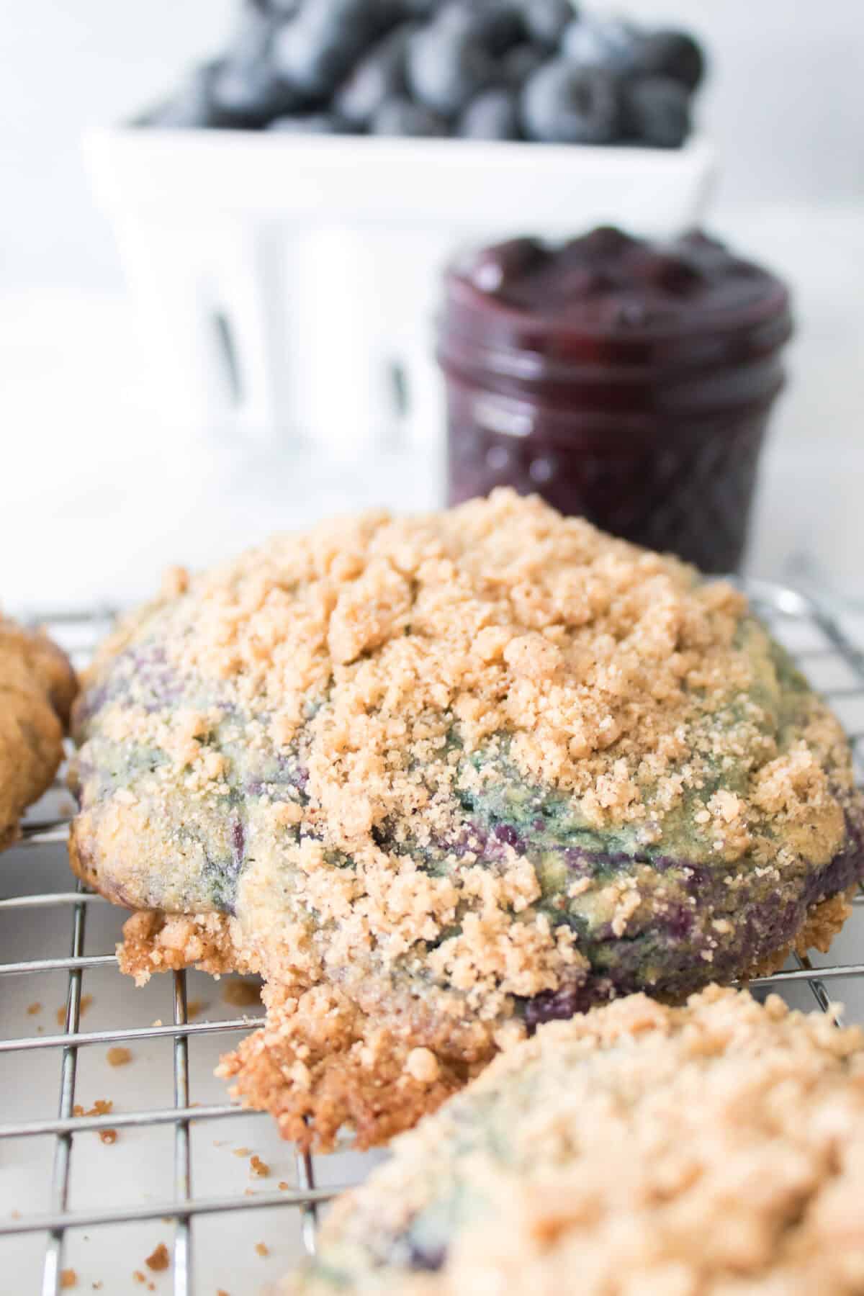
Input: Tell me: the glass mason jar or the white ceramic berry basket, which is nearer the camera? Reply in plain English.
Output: The glass mason jar and the white ceramic berry basket differ in depth, and the closer of them is the glass mason jar.
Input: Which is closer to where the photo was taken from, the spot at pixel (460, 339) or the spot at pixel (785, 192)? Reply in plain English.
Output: Of the spot at pixel (460, 339) and the spot at pixel (785, 192), the one in front from the camera's view is the spot at pixel (460, 339).
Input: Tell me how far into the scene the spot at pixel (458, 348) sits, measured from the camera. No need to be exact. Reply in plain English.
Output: From where the picture was taken, the spot at pixel (458, 348) is about 35 centimeters away.
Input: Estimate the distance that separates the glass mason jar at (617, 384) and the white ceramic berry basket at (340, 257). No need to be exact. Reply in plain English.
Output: A straight line from the glass mason jar at (617, 384) to the white ceramic berry basket at (340, 257) would be 9 centimeters long.
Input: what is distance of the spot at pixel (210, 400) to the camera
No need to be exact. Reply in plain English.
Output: Relative to the camera, the spot at pixel (210, 400) sits at a depth of 43 centimeters.
